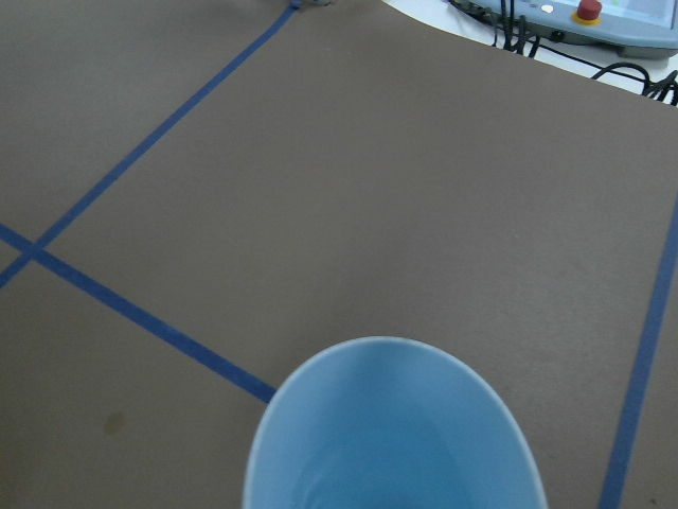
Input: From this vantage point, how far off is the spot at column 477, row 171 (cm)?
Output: 39.2 centimetres
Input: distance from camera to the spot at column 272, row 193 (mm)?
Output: 379 millimetres
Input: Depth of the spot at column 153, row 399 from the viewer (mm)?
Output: 293 millimetres
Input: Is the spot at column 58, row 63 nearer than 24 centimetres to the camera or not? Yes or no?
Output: No
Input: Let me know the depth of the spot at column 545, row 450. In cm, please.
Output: 27.6 centimetres
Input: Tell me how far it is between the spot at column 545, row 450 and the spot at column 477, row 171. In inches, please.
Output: 8.3 inches
